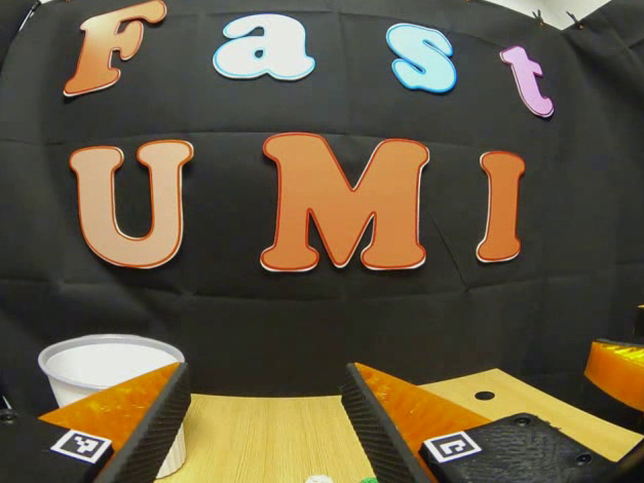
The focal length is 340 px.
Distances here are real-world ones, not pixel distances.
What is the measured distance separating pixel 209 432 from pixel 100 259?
43.9 centimetres

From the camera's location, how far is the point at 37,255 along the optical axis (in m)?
0.481

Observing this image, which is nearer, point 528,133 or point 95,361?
point 95,361

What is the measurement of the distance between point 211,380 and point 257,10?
3.154 feet

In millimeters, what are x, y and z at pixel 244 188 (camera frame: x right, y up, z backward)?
(-139, 109, -578)

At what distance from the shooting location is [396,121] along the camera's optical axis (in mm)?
645

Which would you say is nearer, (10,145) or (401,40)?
(10,145)

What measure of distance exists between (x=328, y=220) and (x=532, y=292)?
2.074 feet

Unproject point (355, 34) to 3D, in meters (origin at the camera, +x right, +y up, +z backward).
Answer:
(0.105, 0.539, -0.624)

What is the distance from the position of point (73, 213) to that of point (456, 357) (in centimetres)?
93.2

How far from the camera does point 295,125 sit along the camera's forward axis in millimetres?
600

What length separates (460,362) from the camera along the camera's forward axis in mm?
723

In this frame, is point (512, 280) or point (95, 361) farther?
point (512, 280)

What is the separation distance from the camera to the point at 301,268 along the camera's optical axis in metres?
0.604

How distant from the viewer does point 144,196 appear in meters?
0.542

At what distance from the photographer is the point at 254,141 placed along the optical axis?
0.579 m

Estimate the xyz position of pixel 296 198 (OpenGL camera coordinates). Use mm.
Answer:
(-46, 88, -590)

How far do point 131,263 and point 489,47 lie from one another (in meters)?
1.103

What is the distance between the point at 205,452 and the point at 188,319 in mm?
296

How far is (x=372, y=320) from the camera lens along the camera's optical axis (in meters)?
0.652

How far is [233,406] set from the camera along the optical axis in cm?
61.1
